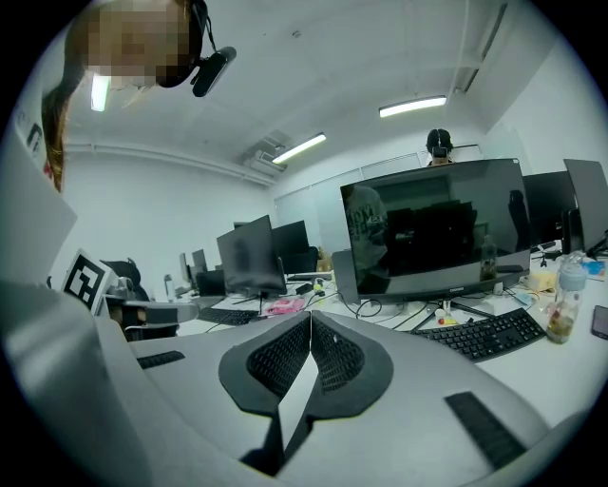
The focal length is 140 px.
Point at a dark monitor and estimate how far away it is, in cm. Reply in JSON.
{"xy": [250, 261], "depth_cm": 71.9}
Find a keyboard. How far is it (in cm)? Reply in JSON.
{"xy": [216, 315], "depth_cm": 64.4}
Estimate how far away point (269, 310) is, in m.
0.65
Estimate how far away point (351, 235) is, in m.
0.42
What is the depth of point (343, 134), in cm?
267.7
